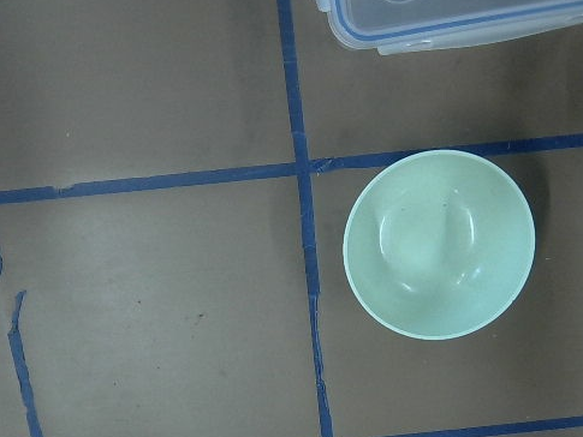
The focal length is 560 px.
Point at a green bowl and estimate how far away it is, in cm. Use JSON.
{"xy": [440, 235], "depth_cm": 44.6}
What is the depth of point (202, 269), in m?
0.449
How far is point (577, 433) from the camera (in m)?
0.494
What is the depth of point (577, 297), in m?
0.465
